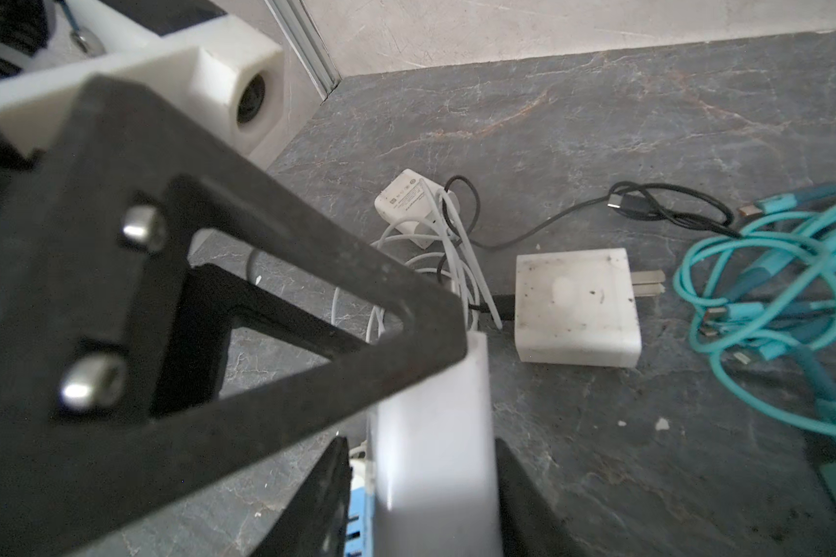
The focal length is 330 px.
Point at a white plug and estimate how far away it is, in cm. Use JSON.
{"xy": [576, 323], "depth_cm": 16.1}
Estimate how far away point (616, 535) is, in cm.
14.0
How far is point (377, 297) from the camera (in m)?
0.071
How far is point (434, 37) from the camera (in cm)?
42.9
